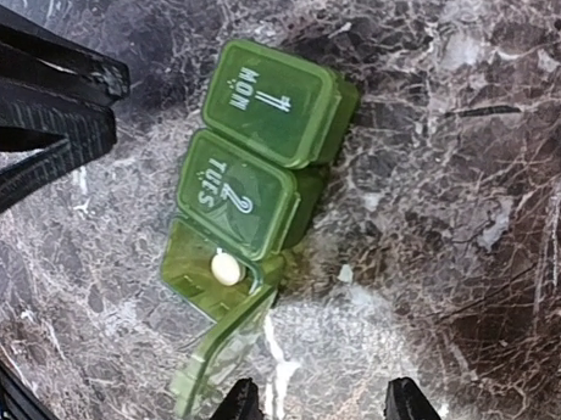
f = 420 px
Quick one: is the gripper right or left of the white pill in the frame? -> right
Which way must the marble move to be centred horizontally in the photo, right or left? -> left
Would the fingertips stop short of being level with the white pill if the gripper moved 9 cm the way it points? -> no
